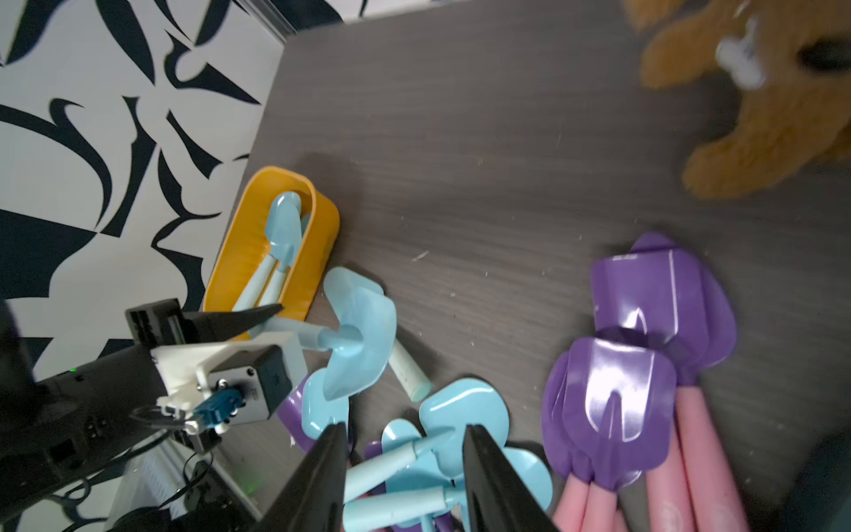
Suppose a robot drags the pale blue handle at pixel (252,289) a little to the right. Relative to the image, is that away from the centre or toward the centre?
toward the centre
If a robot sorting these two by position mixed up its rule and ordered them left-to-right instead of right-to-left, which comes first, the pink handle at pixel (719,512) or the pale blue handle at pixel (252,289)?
the pale blue handle
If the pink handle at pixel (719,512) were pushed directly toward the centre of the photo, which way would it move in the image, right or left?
left
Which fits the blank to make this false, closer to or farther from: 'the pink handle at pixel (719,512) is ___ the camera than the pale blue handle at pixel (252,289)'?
farther from
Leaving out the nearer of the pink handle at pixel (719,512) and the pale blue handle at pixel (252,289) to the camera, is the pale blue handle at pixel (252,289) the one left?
yes
